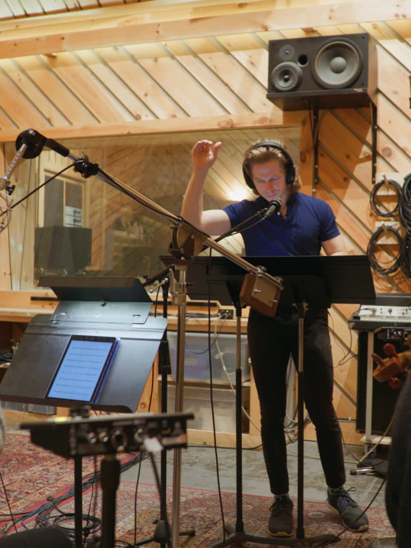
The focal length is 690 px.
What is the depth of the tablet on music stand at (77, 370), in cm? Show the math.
Opposite edges: (96, 336), (69, 402)
Real span ~ 21.8 cm
Apparent span = sqrt((96 - 69)**2 + (402 - 336)**2) = 71 px
Depth = focal length * real span / apparent span = 690 * 21.8 / 71 = 211.9 cm
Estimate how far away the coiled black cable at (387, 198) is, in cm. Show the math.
Opposite edges: (384, 175), (384, 218)
Real span ~ 27.5 cm
Apparent span = 218 - 175 = 43 px
Depth = focal length * real span / apparent span = 690 * 27.5 / 43 = 441.3 cm
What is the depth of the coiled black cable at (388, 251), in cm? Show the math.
Opposite edges: (384, 223), (384, 275)
Real span ~ 33.8 cm
Apparent span = 275 - 223 = 52 px
Depth = focal length * real span / apparent span = 690 * 33.8 / 52 = 448.5 cm
